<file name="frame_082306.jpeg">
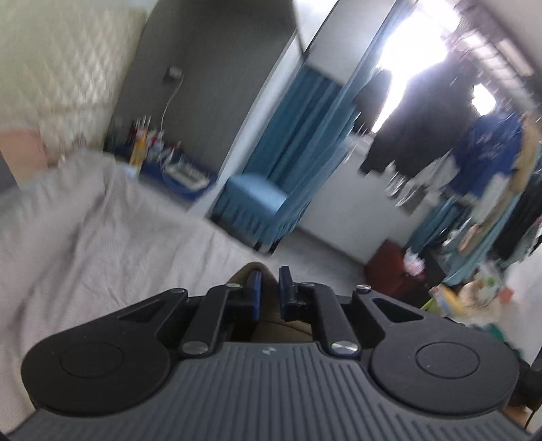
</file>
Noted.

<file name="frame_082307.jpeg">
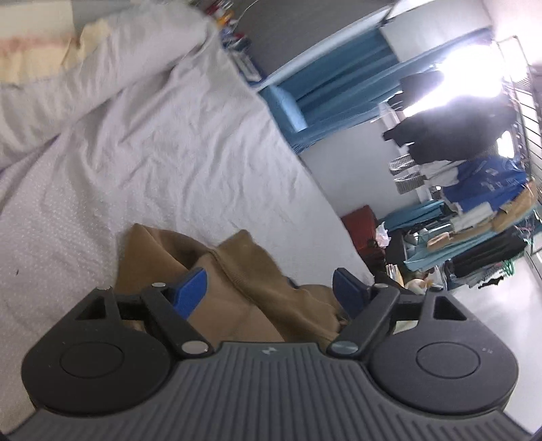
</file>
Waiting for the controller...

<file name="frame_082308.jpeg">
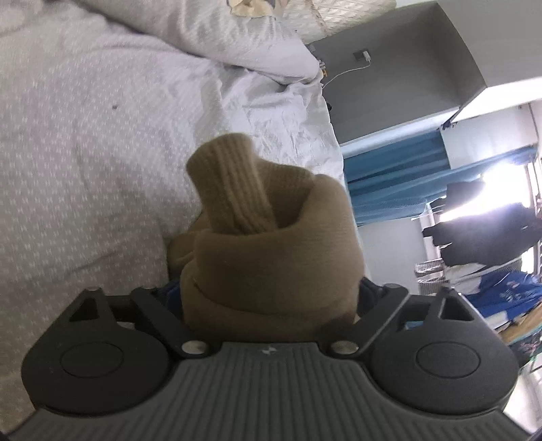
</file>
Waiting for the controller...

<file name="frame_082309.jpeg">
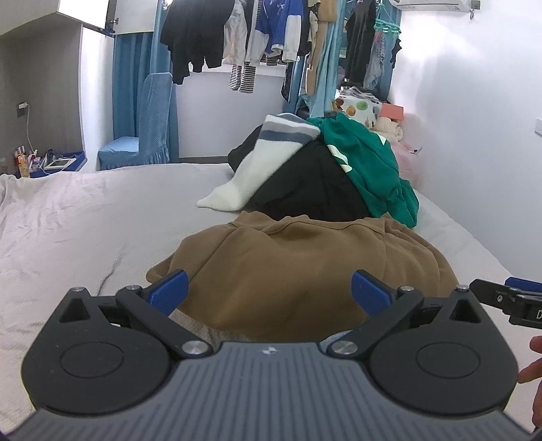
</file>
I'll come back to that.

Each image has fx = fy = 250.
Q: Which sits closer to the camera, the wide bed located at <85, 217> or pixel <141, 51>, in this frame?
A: The wide bed located at <85, 217>, I think.
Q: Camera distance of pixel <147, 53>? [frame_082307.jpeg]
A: Roughly 13.2 in from the viewpoint.
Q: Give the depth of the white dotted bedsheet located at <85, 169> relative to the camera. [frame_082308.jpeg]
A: The camera is 5.0 in from the white dotted bedsheet located at <85, 169>.
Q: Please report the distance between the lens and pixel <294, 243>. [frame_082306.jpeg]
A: Its depth is about 94.7 in.
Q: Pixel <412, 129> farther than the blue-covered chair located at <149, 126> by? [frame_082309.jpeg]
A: Pixel <412, 129> is 12.7 in farther back.
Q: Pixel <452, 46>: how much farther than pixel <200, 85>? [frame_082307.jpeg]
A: That's about 32.0 in.
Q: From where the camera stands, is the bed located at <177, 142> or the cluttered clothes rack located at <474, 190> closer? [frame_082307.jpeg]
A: Going with the bed.
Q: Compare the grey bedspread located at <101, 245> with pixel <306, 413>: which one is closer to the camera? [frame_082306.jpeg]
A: Closer: pixel <306, 413>
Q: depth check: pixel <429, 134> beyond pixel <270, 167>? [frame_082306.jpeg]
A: No
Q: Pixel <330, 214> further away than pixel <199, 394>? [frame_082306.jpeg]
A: Yes
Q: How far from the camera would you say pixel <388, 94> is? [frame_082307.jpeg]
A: Roughly 72.7 in from the viewpoint.
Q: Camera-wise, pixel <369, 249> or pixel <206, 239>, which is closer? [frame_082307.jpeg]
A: Going with pixel <206, 239>.
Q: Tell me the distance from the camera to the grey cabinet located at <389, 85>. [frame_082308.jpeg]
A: Maybe 51.3 in.
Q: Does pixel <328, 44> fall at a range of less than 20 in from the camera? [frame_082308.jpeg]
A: No
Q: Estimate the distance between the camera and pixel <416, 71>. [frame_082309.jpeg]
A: I'd estimate 68.8 in.
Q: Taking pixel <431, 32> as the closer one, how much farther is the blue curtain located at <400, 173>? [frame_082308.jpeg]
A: It's 44.6 in deeper.
